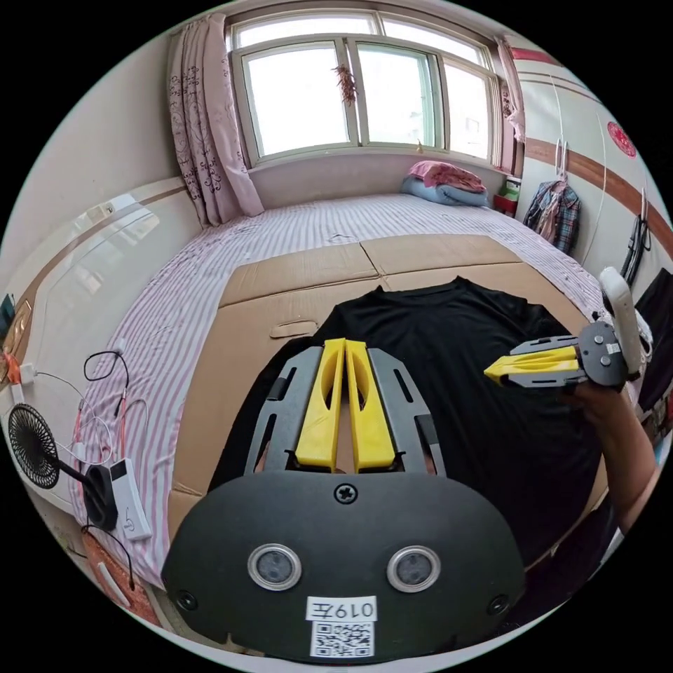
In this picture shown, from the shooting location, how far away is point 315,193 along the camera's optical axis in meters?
1.775

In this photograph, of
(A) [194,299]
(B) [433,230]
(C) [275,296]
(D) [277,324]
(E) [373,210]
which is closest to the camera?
(D) [277,324]

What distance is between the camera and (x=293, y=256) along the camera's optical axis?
83.1 cm

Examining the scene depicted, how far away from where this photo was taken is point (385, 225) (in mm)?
1078

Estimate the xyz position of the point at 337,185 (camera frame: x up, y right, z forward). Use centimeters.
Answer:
(167.6, -2.4, 174.7)

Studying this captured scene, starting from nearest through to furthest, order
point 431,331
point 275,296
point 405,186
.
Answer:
point 431,331, point 275,296, point 405,186

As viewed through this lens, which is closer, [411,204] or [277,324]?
[277,324]

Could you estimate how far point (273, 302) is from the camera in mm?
626

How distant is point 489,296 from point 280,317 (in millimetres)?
659

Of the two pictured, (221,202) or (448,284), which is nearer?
(448,284)

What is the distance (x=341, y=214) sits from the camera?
4.343 feet

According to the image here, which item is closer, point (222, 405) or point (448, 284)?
point (222, 405)

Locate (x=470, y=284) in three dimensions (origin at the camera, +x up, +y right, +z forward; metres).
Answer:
(0.184, 0.435, 0.555)

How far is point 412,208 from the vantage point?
52.32 inches

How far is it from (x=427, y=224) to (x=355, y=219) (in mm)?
492

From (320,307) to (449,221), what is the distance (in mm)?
1227

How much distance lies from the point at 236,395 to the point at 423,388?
40.9cm

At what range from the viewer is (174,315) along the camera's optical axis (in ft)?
2.240

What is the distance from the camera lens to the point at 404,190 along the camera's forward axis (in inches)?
70.45

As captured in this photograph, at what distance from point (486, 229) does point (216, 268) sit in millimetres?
1760

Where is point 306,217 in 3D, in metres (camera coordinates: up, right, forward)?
(0.958, -0.259, 1.355)

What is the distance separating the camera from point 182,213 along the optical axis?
3.970 ft

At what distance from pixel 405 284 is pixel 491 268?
0.440 metres
